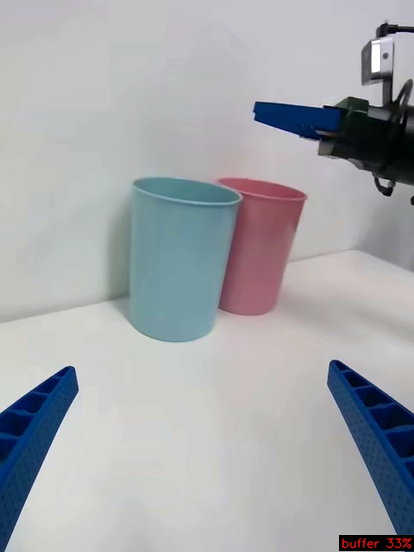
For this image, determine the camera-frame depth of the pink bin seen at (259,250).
21.4 inches

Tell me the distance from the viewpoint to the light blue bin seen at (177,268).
17.7 inches

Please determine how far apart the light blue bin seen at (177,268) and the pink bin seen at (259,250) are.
6.2 inches

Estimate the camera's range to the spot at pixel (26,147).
17.3 inches

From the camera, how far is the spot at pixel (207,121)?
22.7 inches

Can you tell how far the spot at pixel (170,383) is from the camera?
16.4 inches

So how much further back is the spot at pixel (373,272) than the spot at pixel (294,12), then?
9.9 inches

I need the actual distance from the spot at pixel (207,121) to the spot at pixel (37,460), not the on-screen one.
22.7 inches

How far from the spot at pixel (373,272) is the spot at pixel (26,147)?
31.6 inches

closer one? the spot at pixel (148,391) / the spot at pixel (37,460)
the spot at pixel (37,460)

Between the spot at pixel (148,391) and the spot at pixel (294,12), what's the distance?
27.1 inches

